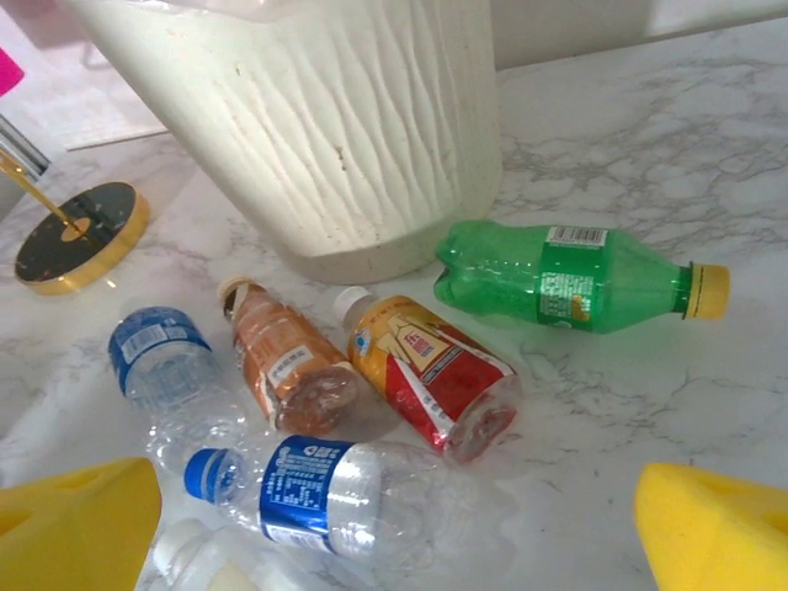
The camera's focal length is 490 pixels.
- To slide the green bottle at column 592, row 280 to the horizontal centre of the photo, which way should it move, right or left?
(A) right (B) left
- (B)
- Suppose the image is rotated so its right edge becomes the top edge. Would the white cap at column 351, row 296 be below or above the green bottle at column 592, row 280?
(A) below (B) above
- (A)
